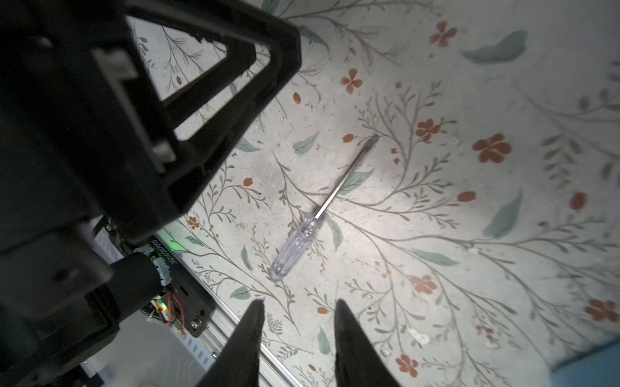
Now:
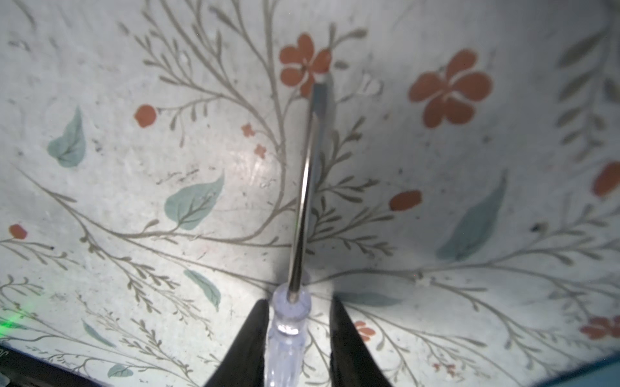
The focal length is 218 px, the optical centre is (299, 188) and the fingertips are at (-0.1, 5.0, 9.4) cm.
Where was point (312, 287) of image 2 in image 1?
[401, 243]
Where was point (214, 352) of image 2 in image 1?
[318, 287]
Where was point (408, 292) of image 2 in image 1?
[463, 256]
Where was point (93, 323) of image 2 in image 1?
[249, 248]
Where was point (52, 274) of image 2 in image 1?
[248, 209]
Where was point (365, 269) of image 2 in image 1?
[437, 235]
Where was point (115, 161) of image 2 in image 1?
[322, 154]
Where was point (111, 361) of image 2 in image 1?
[241, 282]
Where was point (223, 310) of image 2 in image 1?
[339, 251]
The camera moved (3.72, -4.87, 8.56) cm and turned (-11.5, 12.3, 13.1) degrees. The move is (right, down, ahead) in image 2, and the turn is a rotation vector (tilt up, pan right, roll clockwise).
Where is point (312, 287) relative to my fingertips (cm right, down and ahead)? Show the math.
Match in image 1: (401, 243)
Lens distortion: small
Without the rotation = (401, 243) rotated by (11.5, -12.3, -13.1) degrees = (351, 179)
Disparity in y = 179 - 287 = -108 px
Pixels from centre = 179 - 188 = -9 px
Depth = (focal length * move down - pixels from centre * move ahead) / disparity = (218 * (-4.87) - (-9) * 8.56) / (-108) = (-1061.66 - (-77.04)) / (-108) = -984.62 / (-108) = 9.1 cm
Right of the camera ~ 0.6 cm
Down from the camera ~ 3.9 cm
Offset = (right, down, depth) - fingertips = (0.6, 3.9, 9.1) - (-0.1, 5.0, 9.4) = (0.7, -1.1, -0.3) cm
Between the fingers? maybe
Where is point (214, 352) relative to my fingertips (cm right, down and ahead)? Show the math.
Match in image 1: (318, 287)
Lens distortion: small
Without the rotation = (318, 287) rotated by (11.5, -12.3, -13.1) degrees = (287, 237)
Disparity in y = 237 - 352 = -115 px
Pixels from centre = 237 - 188 = 49 px
Depth = (focal length * move down - pixels from centre * move ahead) / disparity = (218 * (-4.87) - 49 * 8.56) / (-115) = (-1061.66 - 419.44) / (-115) = -1481.1 / (-115) = 12.9 cm
Right of the camera ~ -5.0 cm
Down from the camera ~ 9.1 cm
Offset = (right, down, depth) - fingertips = (-5.0, 9.1, 12.9) - (-0.1, 5.0, 9.4) = (-4.9, 4.1, 3.5) cm
Between the fingers? no
